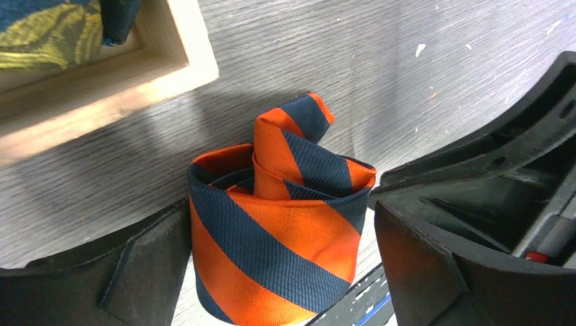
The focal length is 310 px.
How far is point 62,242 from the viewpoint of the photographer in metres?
0.123

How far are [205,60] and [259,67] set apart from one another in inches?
2.69

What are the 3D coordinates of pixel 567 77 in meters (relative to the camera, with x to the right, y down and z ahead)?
(0.126, -0.038, 0.139)

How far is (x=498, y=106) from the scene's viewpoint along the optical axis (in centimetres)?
32.2

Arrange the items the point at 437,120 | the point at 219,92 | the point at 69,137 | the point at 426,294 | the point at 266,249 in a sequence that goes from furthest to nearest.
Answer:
the point at 437,120 → the point at 219,92 → the point at 266,249 → the point at 426,294 → the point at 69,137

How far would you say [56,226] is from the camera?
0.119m

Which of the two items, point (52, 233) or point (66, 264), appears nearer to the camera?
point (66, 264)

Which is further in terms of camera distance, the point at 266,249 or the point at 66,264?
the point at 266,249

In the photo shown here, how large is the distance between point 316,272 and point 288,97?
8.6cm

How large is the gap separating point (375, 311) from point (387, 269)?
0.239m

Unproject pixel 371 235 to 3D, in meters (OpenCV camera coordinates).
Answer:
(0.072, 0.062, 0.268)

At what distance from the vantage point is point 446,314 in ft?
0.265

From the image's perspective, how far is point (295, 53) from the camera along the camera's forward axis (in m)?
0.154

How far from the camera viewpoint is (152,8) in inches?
3.08

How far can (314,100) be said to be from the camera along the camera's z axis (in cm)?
15.4

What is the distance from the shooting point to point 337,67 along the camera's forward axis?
172 millimetres

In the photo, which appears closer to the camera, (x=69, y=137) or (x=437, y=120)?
(x=69, y=137)

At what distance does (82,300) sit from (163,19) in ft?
0.221

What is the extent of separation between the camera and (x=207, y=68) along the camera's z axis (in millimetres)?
81

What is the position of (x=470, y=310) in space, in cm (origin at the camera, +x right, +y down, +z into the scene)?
(4.2, 3.4, 7.1)

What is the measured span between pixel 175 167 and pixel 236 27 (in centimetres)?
6.6

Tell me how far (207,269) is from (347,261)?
2.34 inches

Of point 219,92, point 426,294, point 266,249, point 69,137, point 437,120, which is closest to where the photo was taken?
point 69,137
